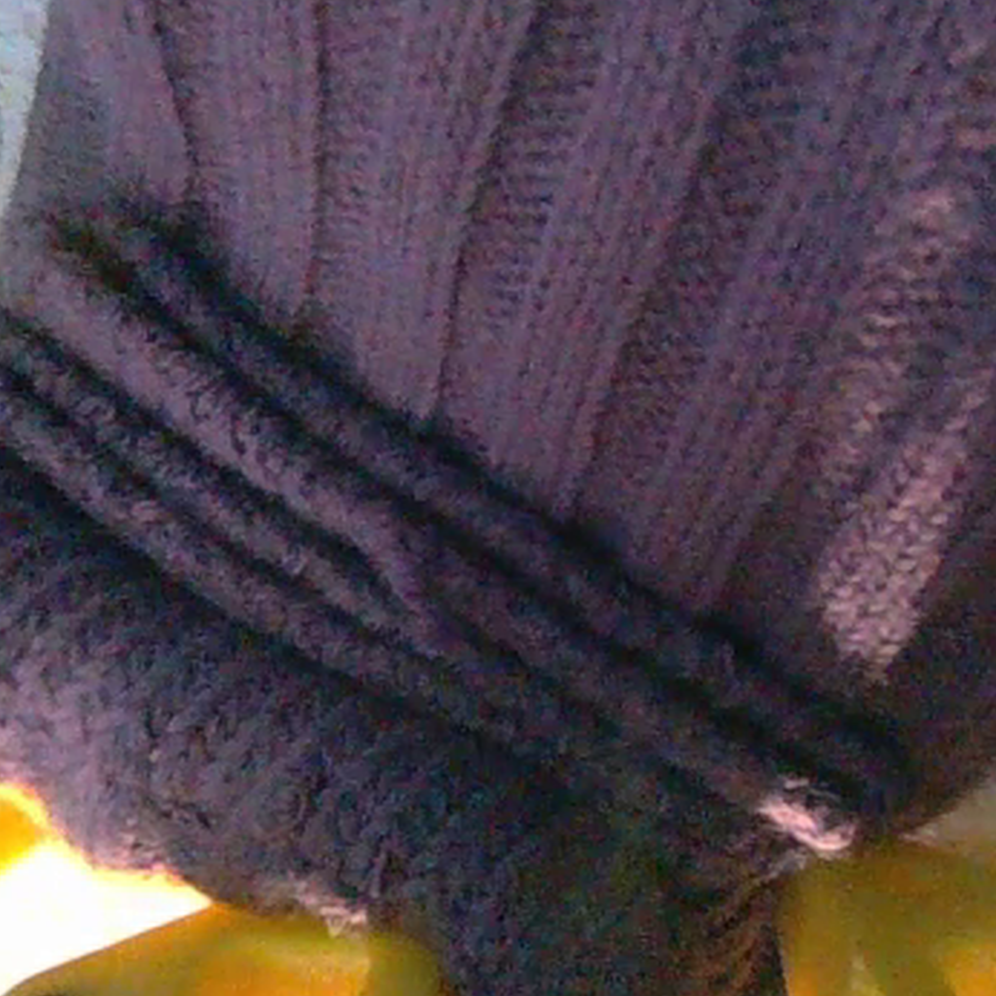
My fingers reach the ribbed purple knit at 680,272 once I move 0.001 m to the right, 0.053 m up and 0.006 m back.
